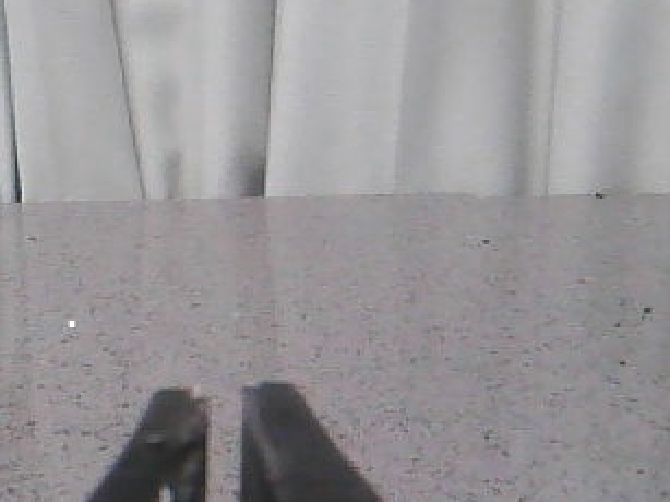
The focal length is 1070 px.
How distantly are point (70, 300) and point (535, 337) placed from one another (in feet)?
0.698

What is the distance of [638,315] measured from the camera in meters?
0.501

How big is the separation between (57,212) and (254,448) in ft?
1.854

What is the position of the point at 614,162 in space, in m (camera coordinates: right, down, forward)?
(0.174, -0.056, 0.699)

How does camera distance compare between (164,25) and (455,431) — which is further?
(164,25)

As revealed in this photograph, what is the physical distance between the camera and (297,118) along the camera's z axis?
0.667 m

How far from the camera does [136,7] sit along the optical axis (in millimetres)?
651

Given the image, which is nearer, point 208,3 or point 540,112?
point 208,3

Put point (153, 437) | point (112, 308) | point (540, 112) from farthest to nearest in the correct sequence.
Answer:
point (540, 112), point (112, 308), point (153, 437)

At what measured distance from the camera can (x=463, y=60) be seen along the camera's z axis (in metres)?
0.673

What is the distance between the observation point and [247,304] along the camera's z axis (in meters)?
0.504

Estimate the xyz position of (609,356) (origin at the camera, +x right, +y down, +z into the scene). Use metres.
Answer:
(0.110, 0.042, 0.455)

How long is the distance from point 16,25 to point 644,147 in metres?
0.393

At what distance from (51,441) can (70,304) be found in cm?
13.5

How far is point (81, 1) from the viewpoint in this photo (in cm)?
62.6

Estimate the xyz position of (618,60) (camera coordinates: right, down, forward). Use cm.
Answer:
(17.1, -11.7, 67.6)

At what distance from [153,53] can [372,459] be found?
1.221 ft

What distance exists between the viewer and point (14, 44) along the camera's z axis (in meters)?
0.625

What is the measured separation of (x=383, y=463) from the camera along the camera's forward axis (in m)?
0.365

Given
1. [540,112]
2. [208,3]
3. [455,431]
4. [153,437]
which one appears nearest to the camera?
[153,437]

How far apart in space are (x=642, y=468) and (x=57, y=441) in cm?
19.6

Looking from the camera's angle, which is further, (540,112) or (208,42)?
(540,112)

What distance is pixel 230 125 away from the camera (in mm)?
666
